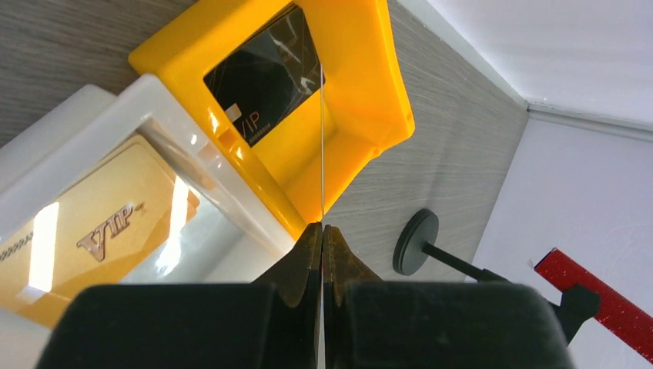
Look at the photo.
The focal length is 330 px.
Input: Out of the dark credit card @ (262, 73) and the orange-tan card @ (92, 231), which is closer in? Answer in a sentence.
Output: Measured from the camera, the closer of the dark credit card @ (262, 73) and the orange-tan card @ (92, 231) is the orange-tan card.
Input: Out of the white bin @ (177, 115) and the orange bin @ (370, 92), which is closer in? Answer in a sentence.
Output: Measured from the camera, the closer of the white bin @ (177, 115) and the orange bin @ (370, 92) is the white bin.
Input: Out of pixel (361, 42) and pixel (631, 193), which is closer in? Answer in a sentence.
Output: Measured from the camera, the closer of pixel (361, 42) and pixel (631, 193) is pixel (361, 42).
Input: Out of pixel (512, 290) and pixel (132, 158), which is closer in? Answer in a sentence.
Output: Measured from the camera, the closer of pixel (512, 290) and pixel (132, 158) is pixel (512, 290).
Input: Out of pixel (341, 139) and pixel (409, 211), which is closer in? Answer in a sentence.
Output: Measured from the camera, the closer of pixel (341, 139) and pixel (409, 211) is pixel (341, 139).
